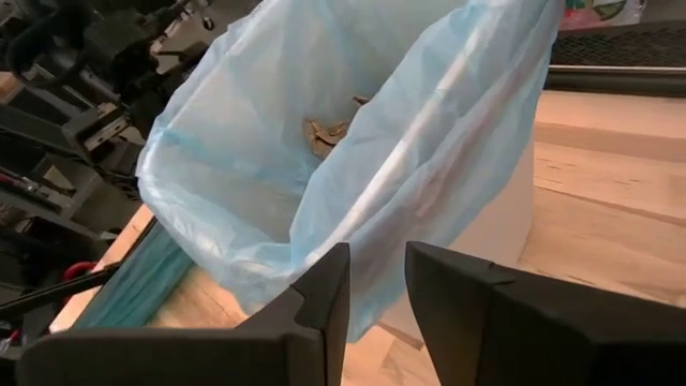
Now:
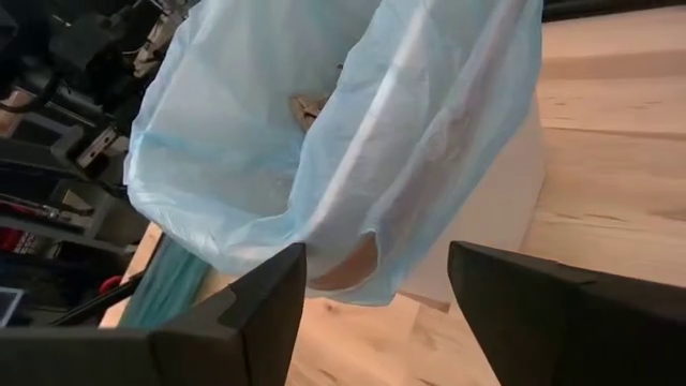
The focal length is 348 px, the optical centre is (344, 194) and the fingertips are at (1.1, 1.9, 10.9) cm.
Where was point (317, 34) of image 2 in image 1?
[341, 65]
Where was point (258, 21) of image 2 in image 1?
[290, 45]
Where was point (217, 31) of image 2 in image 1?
[252, 48]
